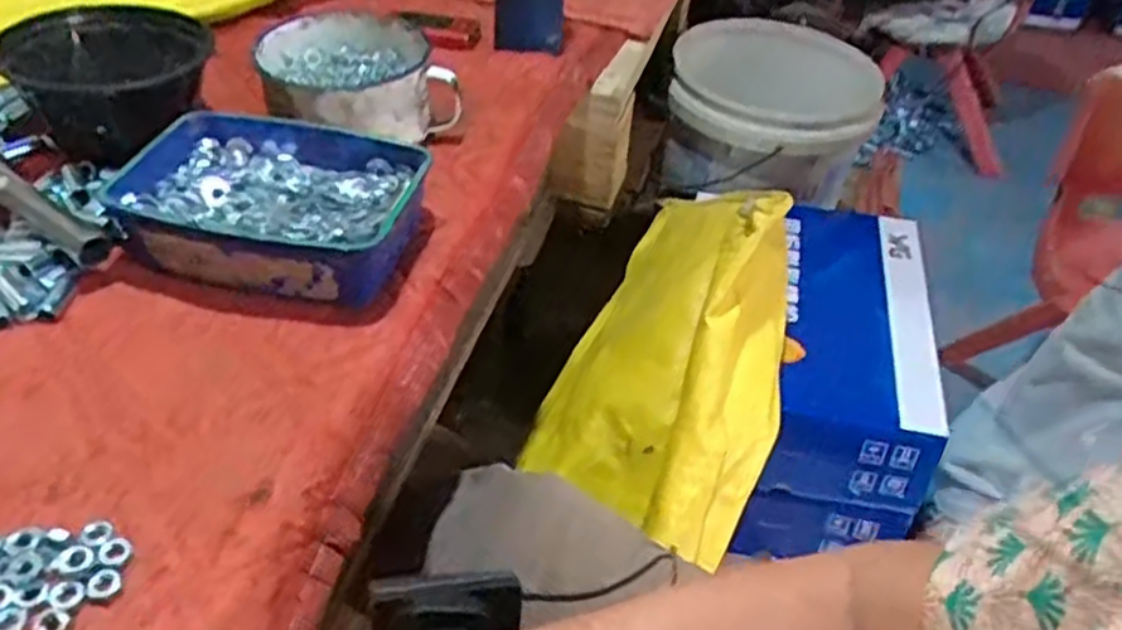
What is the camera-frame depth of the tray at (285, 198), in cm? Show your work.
Edges: (111, 181), (414, 234)
Real size across the line of sight ≈ 22.8 cm
Apparent size = sqrt((414 - 111)^2 + (234 - 181)^2) = 308 px
Focal length ≈ 900 px
Depth = focal length * real size / apparent size = 900 * 22.8 / 308 = 66.6 cm
